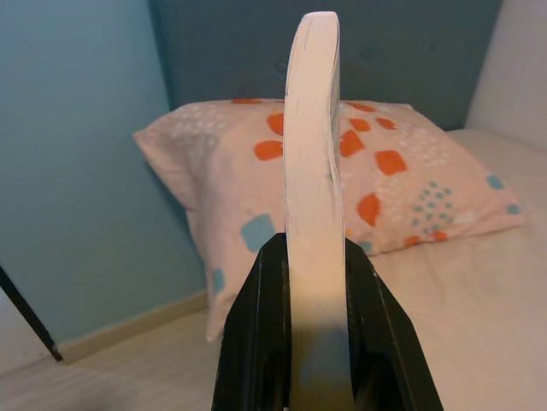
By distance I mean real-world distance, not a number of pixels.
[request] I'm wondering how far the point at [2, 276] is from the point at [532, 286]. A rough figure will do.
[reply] approx 103 centimeters
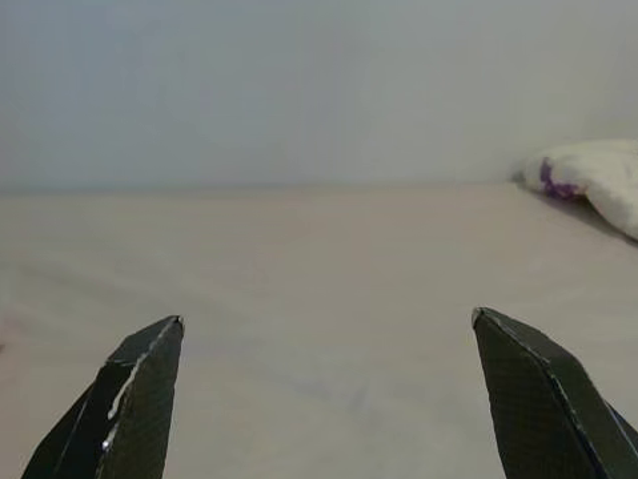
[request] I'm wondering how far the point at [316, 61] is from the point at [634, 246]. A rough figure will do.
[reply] approx 56 centimeters
